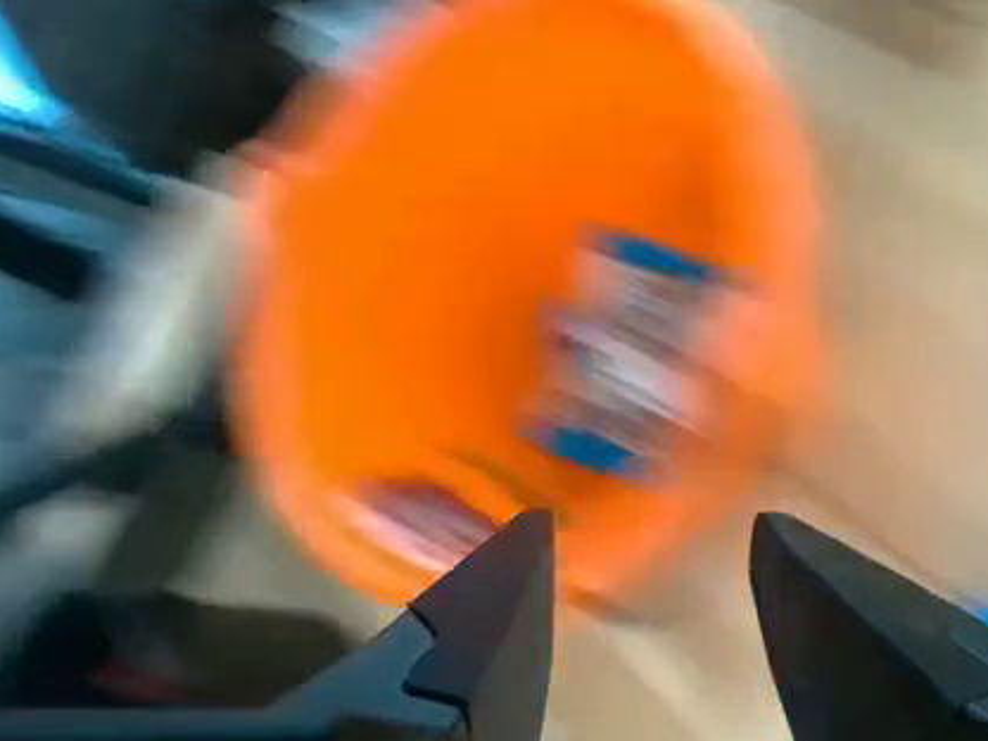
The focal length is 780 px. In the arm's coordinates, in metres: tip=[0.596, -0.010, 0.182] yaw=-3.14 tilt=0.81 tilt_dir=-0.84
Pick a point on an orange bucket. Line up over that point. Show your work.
Orange bucket: pixel (545, 119)
Spot straight below the gripper: (942, 576)
Error right in the image ≈ -0.082 m
Error up in the image ≈ 0.137 m
Image right, in the arm's axes = (cos(yaw), sin(yaw)) = (cos(-3.14), sin(-3.14)) = (-1.000, -0.002)
Image up, in the arm's axes = (-sin(yaw), cos(yaw)) = (0.002, -1.000)
Move = error right · image right + error up · image up = -0.082 · (-1.000, -0.002) + 0.137 · (0.002, -1.000) = (0.082, -0.137) m
New position = tip + move = (0.596, -0.010) + (0.082, -0.137) = (0.678, -0.147) m
Distance to move = √(0.082² + (-0.137)²) = 0.160 m
Already lined up (within 0.02 m)? 0.160 ≥ 0.02, so no
